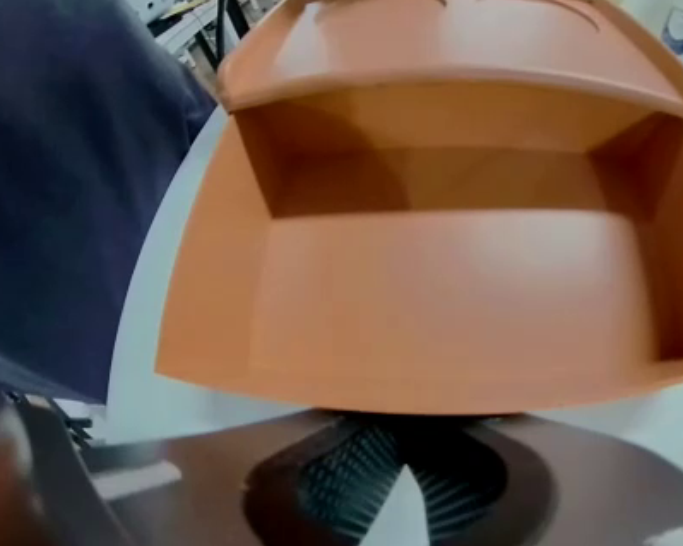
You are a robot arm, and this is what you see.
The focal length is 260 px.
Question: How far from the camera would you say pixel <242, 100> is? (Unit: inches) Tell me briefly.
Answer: Pixel <242, 100> has a depth from the camera of 4in.

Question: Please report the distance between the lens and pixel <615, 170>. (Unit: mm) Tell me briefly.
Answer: Seen from the camera, pixel <615, 170> lies at a depth of 82mm.

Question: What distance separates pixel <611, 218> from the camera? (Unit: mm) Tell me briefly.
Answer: The z-distance from the camera to pixel <611, 218> is 80mm.

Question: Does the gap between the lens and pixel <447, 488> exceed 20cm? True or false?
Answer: false

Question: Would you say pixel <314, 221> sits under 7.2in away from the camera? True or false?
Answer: true

